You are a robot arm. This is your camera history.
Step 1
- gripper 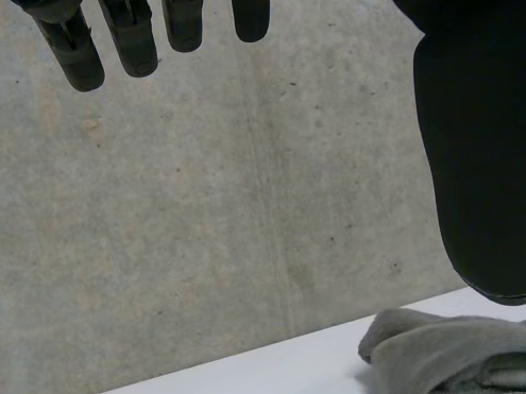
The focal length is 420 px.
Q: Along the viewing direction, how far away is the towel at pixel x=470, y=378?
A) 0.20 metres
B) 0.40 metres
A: B
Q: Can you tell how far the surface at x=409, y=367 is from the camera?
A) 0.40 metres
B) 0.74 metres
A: A
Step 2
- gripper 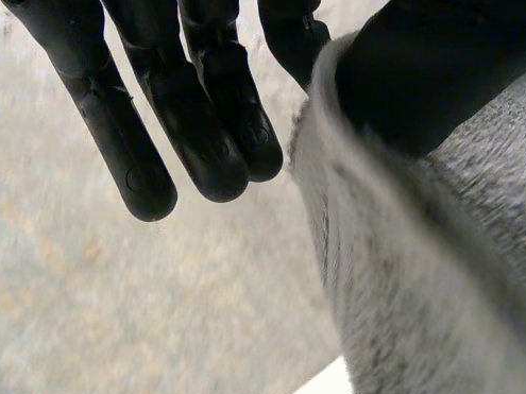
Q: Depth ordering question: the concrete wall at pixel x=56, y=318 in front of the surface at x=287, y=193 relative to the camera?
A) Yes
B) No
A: A
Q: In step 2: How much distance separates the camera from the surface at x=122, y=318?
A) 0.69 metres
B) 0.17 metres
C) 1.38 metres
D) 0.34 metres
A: A
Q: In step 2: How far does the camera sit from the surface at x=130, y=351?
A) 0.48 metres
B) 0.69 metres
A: B
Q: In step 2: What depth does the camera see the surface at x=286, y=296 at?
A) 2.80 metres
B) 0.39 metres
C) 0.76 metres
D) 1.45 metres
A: C
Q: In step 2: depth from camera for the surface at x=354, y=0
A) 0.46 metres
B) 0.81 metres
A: B
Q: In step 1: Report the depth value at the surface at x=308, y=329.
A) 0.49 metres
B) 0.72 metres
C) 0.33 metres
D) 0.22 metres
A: B
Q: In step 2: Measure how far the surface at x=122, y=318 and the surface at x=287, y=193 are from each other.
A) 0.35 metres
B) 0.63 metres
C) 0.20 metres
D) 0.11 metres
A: A
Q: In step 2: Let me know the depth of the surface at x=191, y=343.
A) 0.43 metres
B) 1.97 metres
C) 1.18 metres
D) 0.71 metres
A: D
